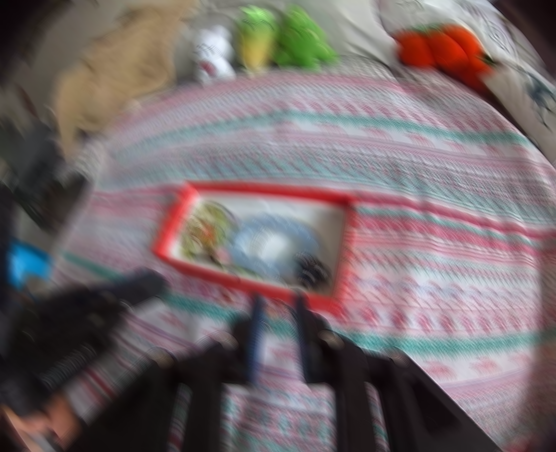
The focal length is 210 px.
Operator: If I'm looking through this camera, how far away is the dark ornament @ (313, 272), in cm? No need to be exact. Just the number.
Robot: 16
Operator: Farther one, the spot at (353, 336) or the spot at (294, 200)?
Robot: spot at (294, 200)
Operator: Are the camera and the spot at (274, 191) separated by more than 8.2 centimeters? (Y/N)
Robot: Y.
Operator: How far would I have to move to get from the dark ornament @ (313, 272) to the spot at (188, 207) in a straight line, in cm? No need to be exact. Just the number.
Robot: 16
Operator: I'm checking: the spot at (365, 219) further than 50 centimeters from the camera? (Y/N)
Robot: N.
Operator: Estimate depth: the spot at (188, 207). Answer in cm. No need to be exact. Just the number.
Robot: 22
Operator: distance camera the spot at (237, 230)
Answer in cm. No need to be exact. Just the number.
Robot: 20
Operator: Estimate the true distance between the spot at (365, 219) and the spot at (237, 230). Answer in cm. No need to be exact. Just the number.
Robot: 13
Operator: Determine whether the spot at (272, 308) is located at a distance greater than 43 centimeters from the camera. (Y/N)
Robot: N.
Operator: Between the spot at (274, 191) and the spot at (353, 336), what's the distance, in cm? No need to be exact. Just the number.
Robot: 15
